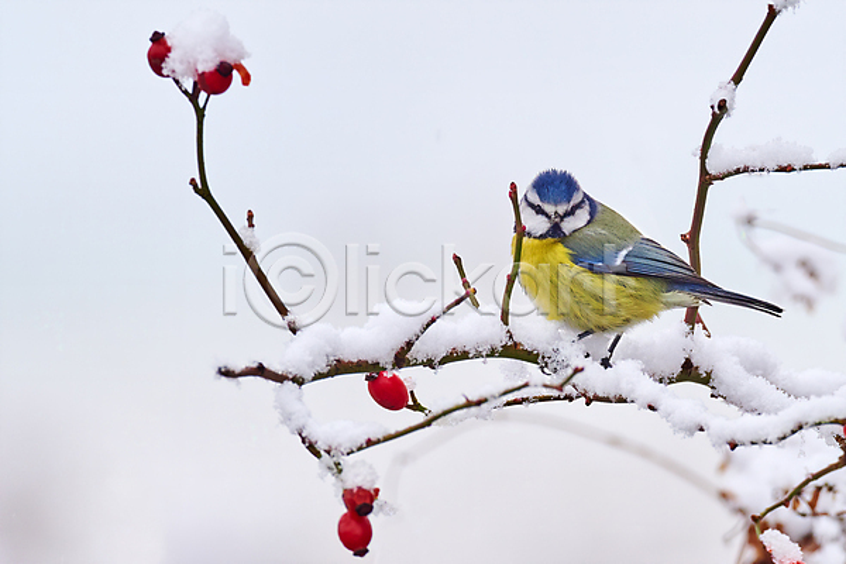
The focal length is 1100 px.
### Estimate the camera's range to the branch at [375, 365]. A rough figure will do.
~36 centimeters

